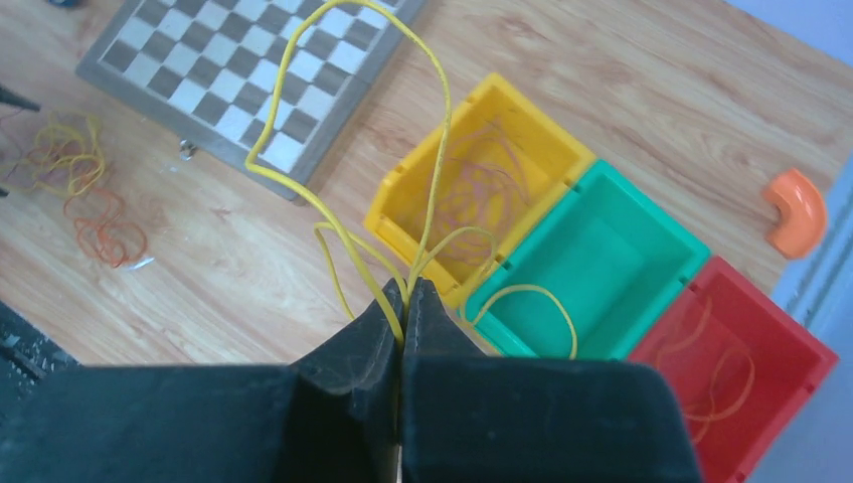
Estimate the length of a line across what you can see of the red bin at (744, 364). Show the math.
Physical size ≈ 12.3 cm
Edge pixels: (657, 321), (783, 428)
Size in the image = sqrt((783 - 657)^2 + (428 - 321)^2) = 165 px
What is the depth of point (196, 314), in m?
0.436
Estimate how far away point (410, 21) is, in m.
0.460
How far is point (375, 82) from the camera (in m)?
0.469
